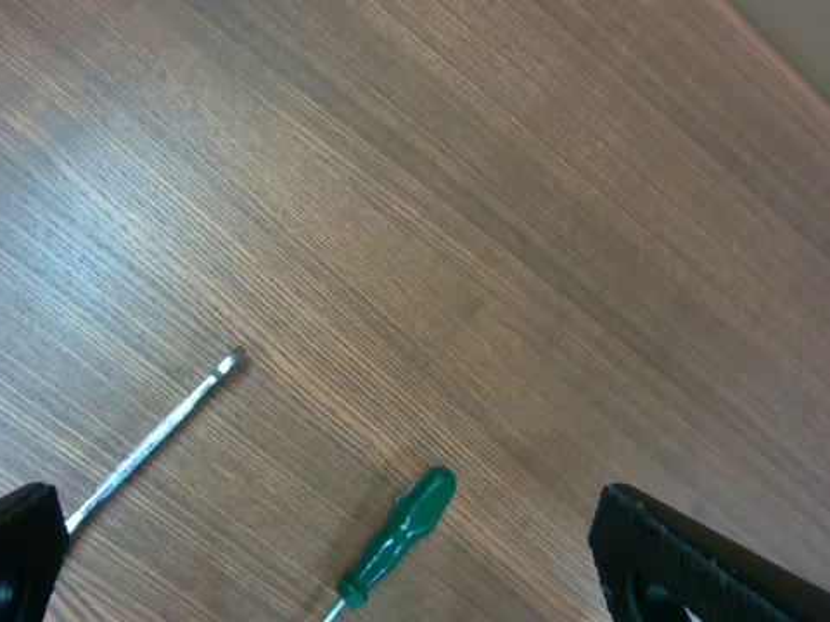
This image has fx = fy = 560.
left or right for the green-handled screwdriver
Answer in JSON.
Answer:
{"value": "right"}
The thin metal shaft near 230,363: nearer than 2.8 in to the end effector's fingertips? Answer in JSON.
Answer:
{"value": false}
